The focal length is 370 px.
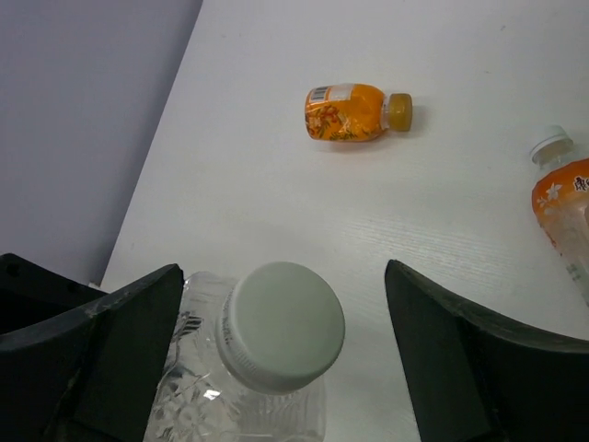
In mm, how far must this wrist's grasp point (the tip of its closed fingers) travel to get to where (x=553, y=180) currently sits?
234

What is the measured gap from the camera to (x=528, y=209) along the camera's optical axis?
320 millimetres

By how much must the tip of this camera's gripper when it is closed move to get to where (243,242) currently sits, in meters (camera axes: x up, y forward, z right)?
(-0.008, 0.383, -0.072)

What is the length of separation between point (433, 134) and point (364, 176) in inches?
3.45

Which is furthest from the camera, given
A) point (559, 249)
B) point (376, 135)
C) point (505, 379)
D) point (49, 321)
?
point (376, 135)

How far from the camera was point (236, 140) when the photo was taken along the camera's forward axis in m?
0.603

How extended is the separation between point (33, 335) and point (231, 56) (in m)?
0.691

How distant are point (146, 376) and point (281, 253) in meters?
0.371

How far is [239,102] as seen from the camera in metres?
0.625

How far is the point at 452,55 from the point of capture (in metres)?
0.402

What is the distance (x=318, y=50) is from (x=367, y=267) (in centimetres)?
33.6

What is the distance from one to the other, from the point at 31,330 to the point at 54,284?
0.155m

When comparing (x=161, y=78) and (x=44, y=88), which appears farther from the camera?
(x=161, y=78)

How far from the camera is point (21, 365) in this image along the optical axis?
6.3cm

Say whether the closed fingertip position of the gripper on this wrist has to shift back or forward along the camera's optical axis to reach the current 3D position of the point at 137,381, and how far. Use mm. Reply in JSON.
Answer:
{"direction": "back", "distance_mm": 42}

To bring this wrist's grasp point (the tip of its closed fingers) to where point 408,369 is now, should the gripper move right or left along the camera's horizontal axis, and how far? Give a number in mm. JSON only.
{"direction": "right", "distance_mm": 42}

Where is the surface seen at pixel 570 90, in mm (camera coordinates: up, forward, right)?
(120, 323, 246)

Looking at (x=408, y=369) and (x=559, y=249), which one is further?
(x=559, y=249)

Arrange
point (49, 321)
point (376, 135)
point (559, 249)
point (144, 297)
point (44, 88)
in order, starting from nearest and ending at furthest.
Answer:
point (49, 321) → point (144, 297) → point (559, 249) → point (376, 135) → point (44, 88)

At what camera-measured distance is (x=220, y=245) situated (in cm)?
56.1

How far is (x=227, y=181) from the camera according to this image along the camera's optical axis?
590 mm

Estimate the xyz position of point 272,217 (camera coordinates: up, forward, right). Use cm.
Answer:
(0.8, 50.8, -3.3)

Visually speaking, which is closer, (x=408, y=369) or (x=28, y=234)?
(x=408, y=369)

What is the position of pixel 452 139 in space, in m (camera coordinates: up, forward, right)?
(0.088, 0.379, 0.163)

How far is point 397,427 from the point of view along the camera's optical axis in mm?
342

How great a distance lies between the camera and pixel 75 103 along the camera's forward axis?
0.691 m

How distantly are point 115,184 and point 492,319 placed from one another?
2.711 feet
